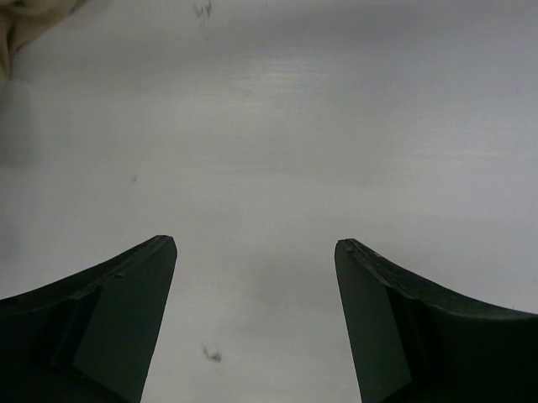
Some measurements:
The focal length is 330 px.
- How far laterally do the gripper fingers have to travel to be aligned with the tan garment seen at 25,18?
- left by 16.5 centimetres
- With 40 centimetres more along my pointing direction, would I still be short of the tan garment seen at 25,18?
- no
